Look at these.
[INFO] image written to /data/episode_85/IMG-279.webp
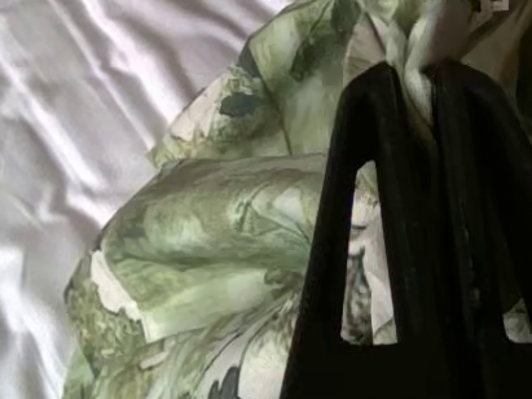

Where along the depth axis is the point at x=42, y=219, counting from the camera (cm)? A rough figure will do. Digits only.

47

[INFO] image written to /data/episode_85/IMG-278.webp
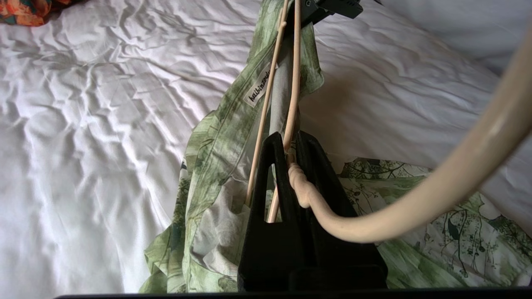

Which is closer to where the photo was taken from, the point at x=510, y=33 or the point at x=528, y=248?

point at x=528, y=248

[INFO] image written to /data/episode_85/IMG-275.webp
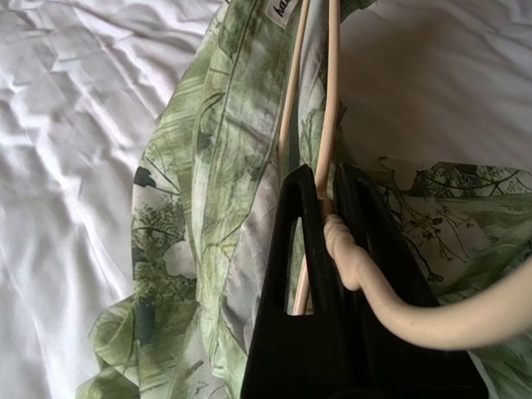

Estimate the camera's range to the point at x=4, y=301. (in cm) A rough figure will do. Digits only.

35

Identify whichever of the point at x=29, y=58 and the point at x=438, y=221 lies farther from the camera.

point at x=29, y=58

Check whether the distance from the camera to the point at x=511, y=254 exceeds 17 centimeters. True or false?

True.

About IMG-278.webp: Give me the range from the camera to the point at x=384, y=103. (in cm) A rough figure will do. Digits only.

46

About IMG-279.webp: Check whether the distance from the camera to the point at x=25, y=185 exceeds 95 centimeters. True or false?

False.

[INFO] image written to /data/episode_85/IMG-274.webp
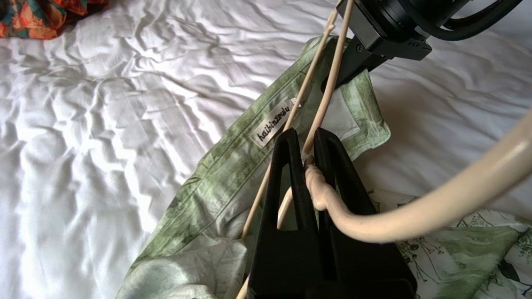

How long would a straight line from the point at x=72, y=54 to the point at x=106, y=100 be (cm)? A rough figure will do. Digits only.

21

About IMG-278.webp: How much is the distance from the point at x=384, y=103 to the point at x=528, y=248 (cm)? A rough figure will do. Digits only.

27

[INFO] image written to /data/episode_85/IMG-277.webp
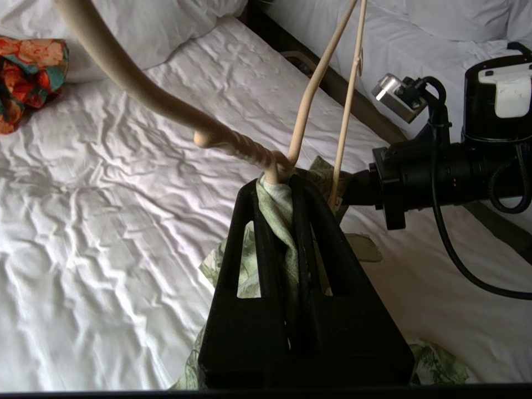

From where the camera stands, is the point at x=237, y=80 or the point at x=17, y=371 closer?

point at x=17, y=371

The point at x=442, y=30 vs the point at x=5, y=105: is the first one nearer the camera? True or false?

False.

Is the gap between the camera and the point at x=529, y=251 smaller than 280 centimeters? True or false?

True.

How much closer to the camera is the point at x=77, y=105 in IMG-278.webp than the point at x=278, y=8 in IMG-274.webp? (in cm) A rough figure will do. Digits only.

18

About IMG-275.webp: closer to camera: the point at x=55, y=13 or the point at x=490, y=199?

point at x=490, y=199

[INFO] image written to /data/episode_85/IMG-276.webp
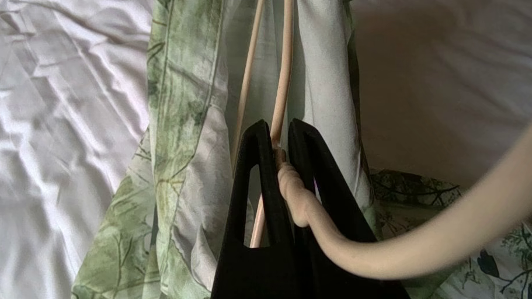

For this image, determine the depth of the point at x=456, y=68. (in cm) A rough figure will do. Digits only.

42

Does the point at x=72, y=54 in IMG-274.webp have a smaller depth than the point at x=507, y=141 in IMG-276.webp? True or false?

False.

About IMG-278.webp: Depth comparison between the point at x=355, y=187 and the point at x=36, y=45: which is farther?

point at x=36, y=45

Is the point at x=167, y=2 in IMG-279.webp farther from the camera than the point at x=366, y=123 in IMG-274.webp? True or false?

True.

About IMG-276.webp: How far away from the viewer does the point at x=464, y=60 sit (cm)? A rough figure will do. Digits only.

43

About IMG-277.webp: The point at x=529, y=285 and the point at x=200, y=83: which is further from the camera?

point at x=200, y=83

